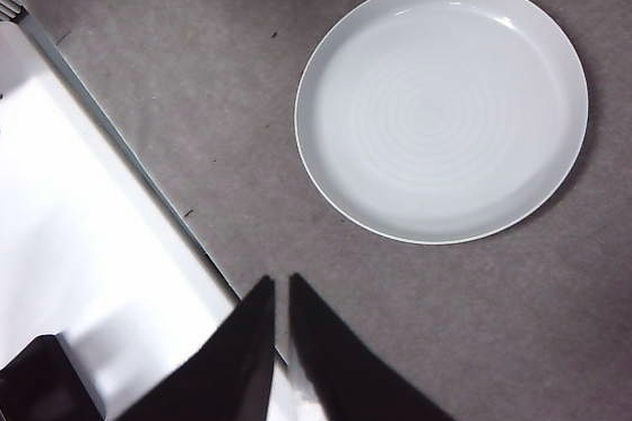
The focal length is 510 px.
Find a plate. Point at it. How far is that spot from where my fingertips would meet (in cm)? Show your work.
Where the fingertips would meet: pixel (283, 291), depth ≈ 12.3 cm
Plate: pixel (442, 97), depth ≈ 35.2 cm
Ahead = object depth − fingertip depth = 35.2 − 12.3 = 22.9 cm
Right of the fingertips ≈ 11.2 cm
Down from the fingertips ≈ -7.9 cm
Total distance = √(ahead² + right² + down²) = √(22.9² + 11.2² + (-7.9)²) = 26.7 cm
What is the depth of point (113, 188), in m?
0.424
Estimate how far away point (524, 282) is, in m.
0.312
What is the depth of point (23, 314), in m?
0.421
